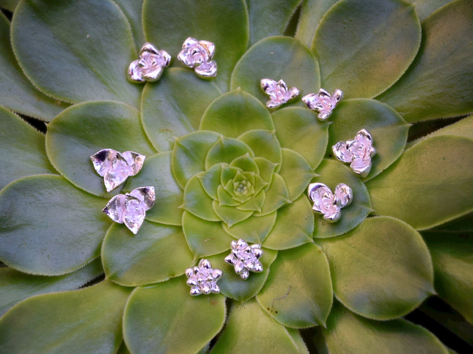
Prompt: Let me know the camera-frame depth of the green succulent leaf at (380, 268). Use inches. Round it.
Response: approximately 4 inches

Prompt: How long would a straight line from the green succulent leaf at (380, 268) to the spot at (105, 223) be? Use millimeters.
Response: approximately 65 millimeters

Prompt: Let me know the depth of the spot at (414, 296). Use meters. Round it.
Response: approximately 0.10 meters

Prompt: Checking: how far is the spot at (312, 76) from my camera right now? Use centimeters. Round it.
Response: approximately 13 centimeters

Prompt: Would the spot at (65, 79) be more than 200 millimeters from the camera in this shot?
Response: no

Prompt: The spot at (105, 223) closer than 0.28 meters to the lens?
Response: yes

